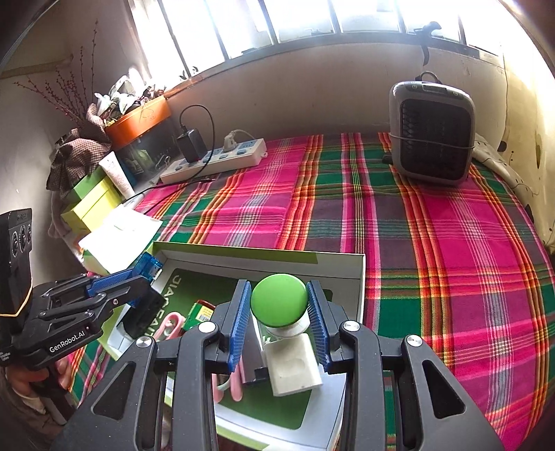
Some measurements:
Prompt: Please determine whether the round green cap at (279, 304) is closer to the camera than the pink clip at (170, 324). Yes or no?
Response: Yes.

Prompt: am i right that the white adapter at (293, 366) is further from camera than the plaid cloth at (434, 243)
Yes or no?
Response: No.

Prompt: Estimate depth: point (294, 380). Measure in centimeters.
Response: 11.3 centimeters.

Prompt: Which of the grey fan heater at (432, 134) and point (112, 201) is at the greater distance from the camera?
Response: Point (112, 201).

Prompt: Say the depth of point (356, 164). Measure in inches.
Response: 11.9 inches.

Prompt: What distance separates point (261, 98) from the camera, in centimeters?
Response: 44.1 centimeters.

